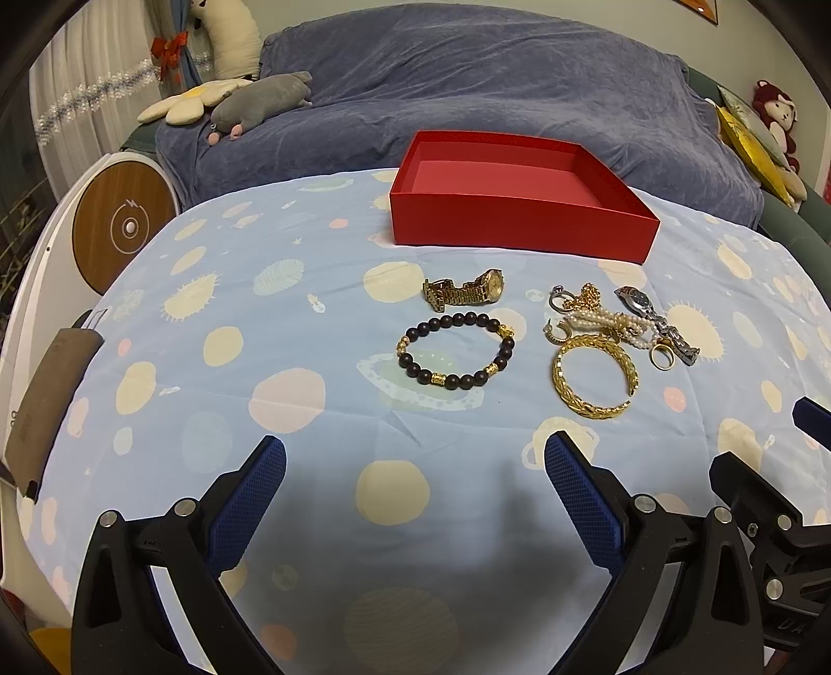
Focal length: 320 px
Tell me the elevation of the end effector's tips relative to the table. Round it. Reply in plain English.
To bring its tips level with the table, the hand must descend 1 inch.
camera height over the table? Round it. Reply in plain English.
The lens's height over the table is 6 inches.
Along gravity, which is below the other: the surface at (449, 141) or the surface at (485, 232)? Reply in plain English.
Of the surface at (449, 141) and the surface at (485, 232), the surface at (485, 232) is lower.
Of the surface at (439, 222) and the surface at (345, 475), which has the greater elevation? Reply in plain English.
The one that's higher is the surface at (439, 222).
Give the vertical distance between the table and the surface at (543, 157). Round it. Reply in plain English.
The surface at (543, 157) is 1 inch above the table.
